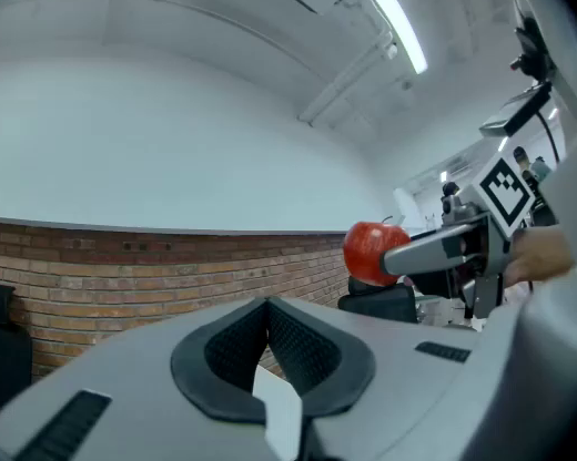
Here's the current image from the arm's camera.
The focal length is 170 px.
Estimate the distance between the camera and the spot at (333, 255). Give it in meters. Just the number.
1.53
So which is further, the spot at (331, 147) or the spot at (145, 118)?
spot at (331, 147)
I'd like the distance from the camera to the spot at (385, 185). Give it in meters. Just the number.
2.87
How far back from the lens is the spot at (221, 105) in meters? Just the number.
0.97
Depth of the spot at (404, 215) from the viewer in meters? Just the number.
2.78
distance camera the spot at (247, 83)
Give it in meters. Just the number.
1.28
